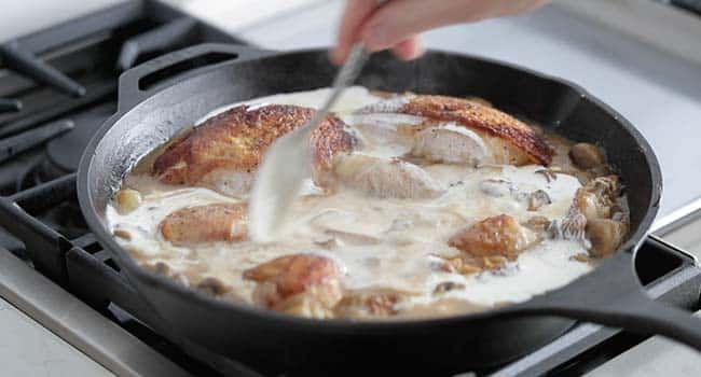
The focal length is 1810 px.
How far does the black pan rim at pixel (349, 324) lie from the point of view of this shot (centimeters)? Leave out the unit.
82.6
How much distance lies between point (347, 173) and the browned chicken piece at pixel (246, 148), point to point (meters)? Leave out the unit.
0.062
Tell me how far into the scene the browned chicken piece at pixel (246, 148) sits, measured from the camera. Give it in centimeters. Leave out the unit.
103.2
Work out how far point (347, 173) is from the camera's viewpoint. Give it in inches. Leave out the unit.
39.9
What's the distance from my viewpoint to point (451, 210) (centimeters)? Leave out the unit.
97.9
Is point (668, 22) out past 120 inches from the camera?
No
